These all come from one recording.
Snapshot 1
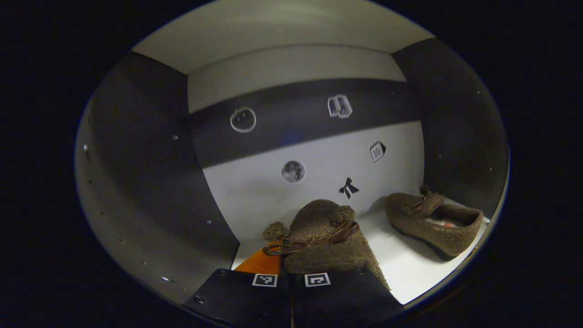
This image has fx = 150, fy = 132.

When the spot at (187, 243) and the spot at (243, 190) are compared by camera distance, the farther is the spot at (243, 190).
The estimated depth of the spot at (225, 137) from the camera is 22.8 centimeters.
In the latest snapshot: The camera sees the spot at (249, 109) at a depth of 22.0 centimeters.
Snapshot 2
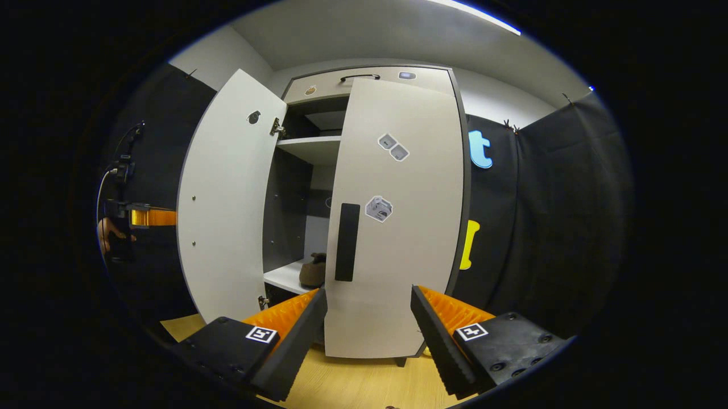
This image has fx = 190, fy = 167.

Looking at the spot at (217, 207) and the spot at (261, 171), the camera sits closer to the spot at (217, 207).
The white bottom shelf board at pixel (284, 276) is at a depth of 48.1 centimeters.
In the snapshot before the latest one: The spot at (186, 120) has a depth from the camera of 20.3 centimeters.
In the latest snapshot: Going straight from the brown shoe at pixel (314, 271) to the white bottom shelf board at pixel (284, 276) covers 12.8 centimeters.
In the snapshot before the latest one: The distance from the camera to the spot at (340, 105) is 22.5 centimeters.
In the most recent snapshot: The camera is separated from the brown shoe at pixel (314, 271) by 44.3 centimeters.
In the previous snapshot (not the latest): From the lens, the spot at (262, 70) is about 20.4 centimeters away.
